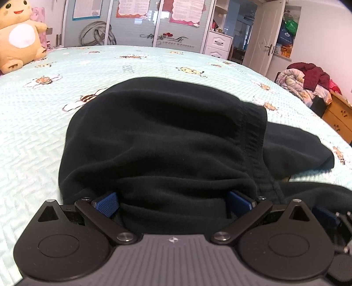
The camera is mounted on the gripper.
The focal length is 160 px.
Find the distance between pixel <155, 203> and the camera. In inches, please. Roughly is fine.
Approximately 4 in.
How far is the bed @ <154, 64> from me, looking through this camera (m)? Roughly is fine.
Roughly 0.63 m from the viewpoint.
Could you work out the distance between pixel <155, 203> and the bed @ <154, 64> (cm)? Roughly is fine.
Somewhere around 66 cm.
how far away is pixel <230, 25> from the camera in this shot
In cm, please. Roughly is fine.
It's about 315 cm away.
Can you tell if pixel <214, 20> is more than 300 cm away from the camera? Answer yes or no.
no
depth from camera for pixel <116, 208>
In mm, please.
Roughly 112 mm.
